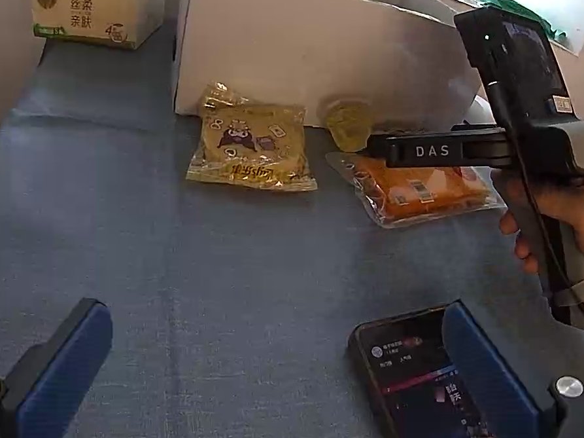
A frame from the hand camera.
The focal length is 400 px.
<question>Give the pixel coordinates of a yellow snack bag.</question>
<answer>250,146</answer>
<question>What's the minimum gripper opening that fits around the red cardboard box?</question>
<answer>not in this picture</answer>
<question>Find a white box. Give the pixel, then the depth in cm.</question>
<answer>307,45, 29.6cm</answer>
